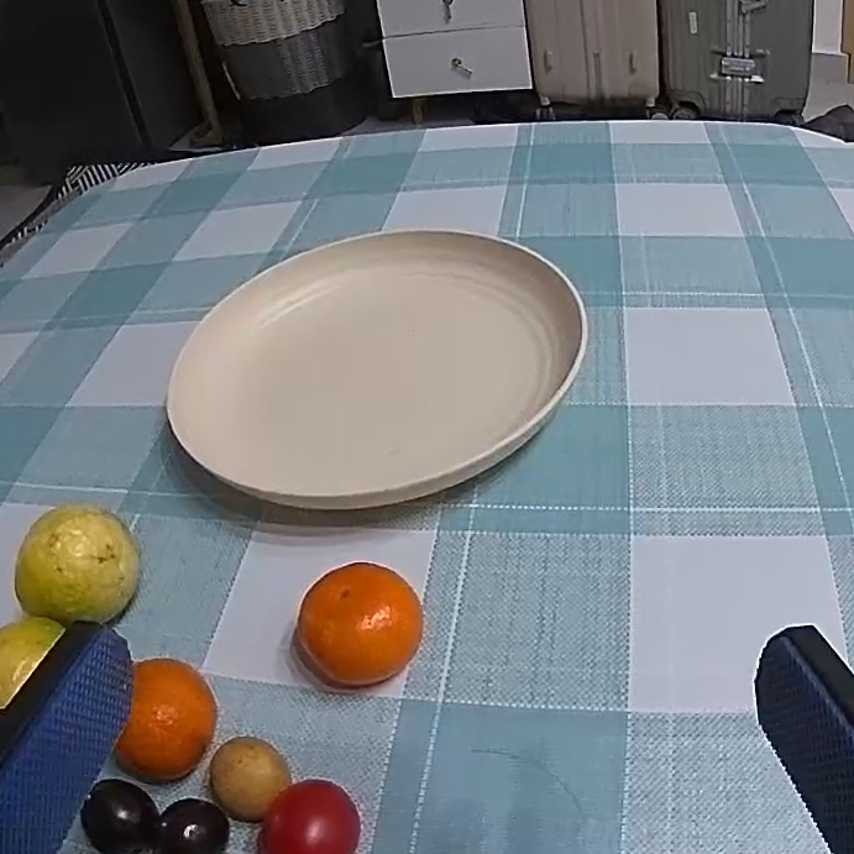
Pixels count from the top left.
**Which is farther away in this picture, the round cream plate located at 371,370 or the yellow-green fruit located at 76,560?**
the round cream plate

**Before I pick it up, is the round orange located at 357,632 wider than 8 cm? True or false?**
false

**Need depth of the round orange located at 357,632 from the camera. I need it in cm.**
22.9 cm

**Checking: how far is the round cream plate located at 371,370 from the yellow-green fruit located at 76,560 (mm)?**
166 mm

